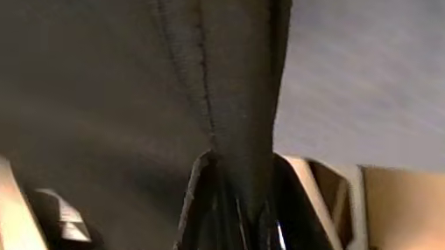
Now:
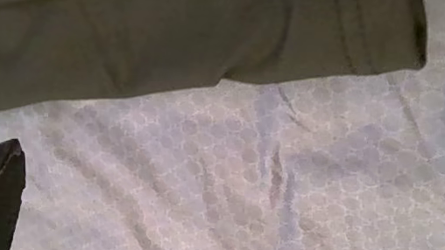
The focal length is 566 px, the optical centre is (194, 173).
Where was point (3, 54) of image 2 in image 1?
out of view
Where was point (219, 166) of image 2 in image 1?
out of view
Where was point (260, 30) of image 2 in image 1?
out of view
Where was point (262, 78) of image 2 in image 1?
out of view
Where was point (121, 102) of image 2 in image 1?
out of view
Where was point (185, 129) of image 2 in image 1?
out of view
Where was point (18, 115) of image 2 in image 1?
out of view
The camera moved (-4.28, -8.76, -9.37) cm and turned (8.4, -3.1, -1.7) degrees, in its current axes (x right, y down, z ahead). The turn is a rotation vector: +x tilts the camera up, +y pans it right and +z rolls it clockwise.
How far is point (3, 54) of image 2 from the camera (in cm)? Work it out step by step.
Match in image 1: out of view, so can't triangulate
Depth by eye ≈ 24.9 cm
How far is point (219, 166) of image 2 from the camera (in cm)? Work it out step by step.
Match in image 1: out of view, so can't triangulate
Depth by eye ≈ 24.3 cm
